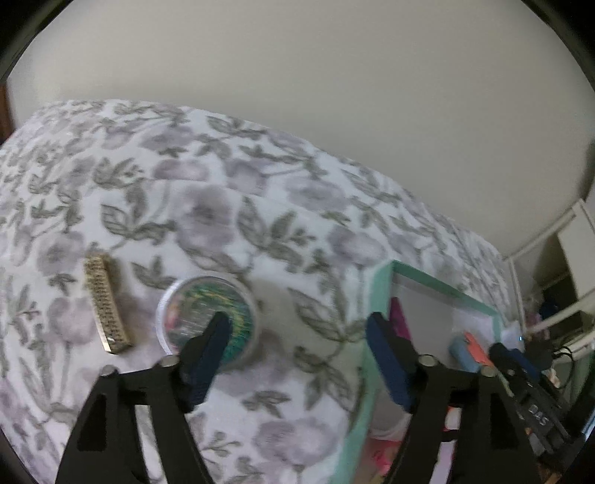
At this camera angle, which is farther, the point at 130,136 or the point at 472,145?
the point at 472,145

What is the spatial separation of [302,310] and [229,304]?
6.8cm

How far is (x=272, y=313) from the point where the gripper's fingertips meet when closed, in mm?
57

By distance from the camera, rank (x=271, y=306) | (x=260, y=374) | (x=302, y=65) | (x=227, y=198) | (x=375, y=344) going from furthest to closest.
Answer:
(x=302, y=65) → (x=227, y=198) → (x=271, y=306) → (x=260, y=374) → (x=375, y=344)

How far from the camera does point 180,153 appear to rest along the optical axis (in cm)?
23.4

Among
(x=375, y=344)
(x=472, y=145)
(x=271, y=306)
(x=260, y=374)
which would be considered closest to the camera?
(x=375, y=344)

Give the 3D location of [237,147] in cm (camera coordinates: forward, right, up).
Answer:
(26.3, -7.6, 13.9)

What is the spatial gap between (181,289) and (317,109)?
0.296m

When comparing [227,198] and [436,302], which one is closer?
[227,198]

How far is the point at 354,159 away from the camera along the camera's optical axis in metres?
0.328

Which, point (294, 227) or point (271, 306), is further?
point (294, 227)

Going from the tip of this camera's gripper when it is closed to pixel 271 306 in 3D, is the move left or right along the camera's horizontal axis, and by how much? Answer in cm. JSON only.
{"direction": "left", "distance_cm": 2.1}

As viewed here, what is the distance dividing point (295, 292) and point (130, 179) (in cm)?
22.0

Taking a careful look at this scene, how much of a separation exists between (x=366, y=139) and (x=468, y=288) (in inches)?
10.95

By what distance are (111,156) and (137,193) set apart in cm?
10.4

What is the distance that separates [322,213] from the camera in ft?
0.818

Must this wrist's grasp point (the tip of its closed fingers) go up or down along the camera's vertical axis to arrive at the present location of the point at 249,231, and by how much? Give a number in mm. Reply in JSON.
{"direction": "up", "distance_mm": 57}

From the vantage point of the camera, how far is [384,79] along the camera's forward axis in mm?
225

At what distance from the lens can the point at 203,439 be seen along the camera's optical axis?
11.7 centimetres

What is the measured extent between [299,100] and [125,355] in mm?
363

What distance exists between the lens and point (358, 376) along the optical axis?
0.175 metres

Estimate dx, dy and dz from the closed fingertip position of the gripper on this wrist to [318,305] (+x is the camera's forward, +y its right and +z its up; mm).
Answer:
(67, 19, -8)

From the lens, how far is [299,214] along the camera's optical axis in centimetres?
22.8

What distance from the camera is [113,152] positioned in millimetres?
206

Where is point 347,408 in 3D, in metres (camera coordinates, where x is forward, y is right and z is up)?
(0.159, 0.043, -0.129)

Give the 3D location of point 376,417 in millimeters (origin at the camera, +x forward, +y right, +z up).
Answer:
(157, 71, -143)

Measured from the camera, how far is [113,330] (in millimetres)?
121
